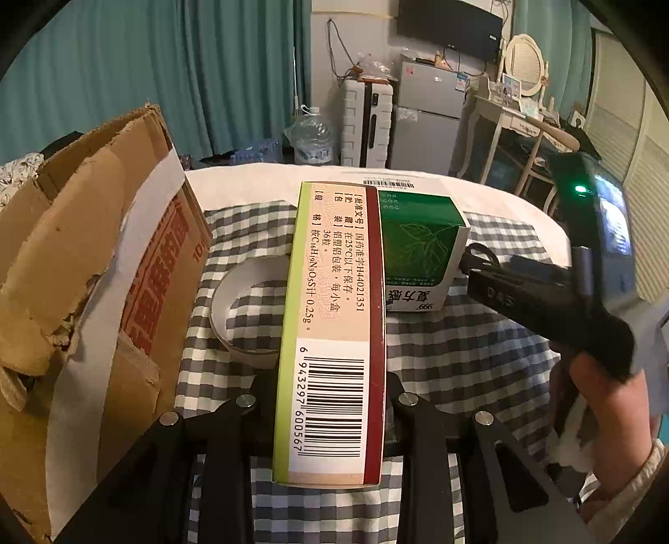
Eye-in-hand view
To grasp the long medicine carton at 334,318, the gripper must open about 3.3 cm.
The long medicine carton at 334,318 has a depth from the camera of 8.2 cm.
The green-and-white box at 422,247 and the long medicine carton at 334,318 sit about 8.8 cm from each other.
